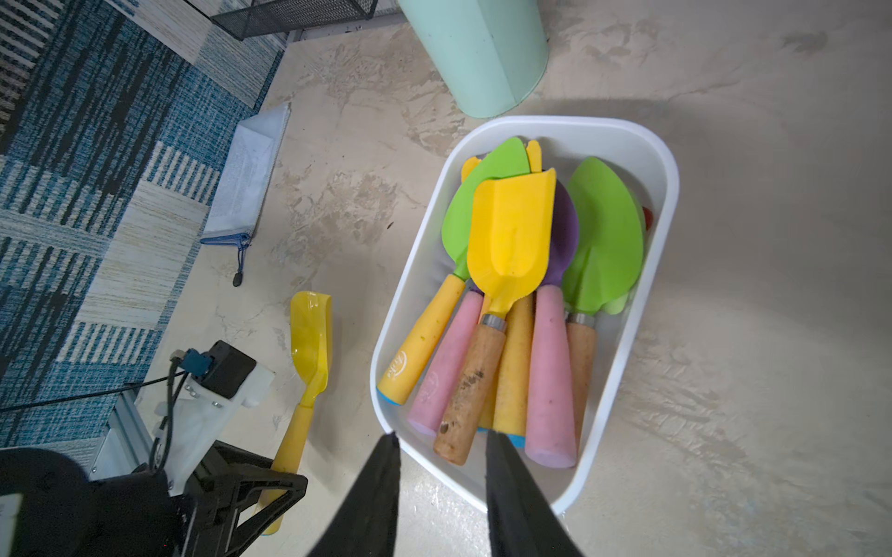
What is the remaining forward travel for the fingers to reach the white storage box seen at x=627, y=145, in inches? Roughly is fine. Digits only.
6
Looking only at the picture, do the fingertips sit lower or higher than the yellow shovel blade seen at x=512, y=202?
lower
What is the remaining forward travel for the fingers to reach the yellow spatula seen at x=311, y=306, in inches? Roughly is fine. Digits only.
8
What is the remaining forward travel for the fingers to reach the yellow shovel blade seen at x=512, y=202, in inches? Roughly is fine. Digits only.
7
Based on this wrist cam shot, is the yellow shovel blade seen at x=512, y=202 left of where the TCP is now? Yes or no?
no
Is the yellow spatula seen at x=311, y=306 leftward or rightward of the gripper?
left
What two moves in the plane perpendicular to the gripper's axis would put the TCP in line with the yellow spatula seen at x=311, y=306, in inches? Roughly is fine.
left: 5, down: 3
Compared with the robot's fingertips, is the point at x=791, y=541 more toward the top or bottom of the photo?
bottom
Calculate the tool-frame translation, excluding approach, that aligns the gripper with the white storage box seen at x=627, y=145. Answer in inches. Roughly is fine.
right: 5, up: 3
